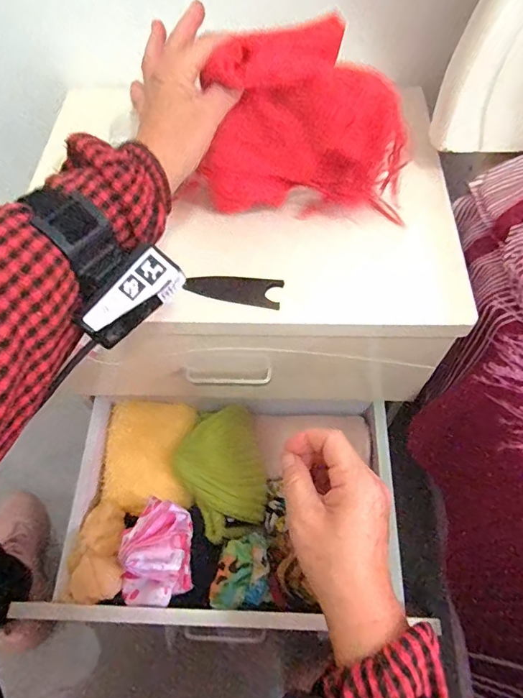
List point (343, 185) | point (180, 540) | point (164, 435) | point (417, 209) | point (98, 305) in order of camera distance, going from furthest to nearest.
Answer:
point (164, 435), point (180, 540), point (417, 209), point (343, 185), point (98, 305)

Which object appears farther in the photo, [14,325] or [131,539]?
[131,539]

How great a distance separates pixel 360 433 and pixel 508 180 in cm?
37.6

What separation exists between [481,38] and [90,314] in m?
0.427

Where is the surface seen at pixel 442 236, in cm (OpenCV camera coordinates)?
(18.7, -11.6, 47.3)

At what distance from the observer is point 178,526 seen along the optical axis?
1.780 ft

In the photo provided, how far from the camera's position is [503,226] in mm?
450

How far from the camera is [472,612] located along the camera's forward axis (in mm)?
466

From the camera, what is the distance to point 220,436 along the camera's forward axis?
0.643m

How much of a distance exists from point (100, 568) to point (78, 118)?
0.607 meters

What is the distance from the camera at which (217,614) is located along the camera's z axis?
51.0 centimetres

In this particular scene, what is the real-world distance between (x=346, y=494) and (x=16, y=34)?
0.616 meters

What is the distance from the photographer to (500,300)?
0.450 m

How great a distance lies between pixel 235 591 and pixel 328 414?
0.275m

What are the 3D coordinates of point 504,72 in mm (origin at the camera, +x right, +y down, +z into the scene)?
(230, -260, 435)

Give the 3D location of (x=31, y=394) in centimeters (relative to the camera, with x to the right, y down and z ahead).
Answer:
(-13.5, 2.7, 26.7)

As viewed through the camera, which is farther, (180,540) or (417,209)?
(180,540)

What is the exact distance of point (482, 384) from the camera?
1.486ft

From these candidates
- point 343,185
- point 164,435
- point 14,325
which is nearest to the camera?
point 14,325

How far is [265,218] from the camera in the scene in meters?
0.495

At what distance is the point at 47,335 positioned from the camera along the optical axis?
0.263m

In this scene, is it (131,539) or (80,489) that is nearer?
(131,539)

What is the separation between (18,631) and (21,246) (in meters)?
0.645
